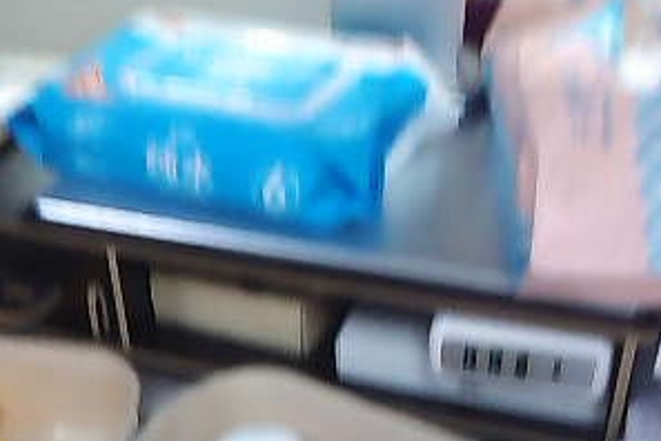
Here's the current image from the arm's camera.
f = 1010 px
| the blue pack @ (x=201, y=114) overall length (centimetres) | 18 |
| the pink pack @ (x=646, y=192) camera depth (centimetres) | 40 |
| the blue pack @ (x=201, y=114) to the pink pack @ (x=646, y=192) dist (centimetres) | 20 |
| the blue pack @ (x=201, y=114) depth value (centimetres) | 48 |
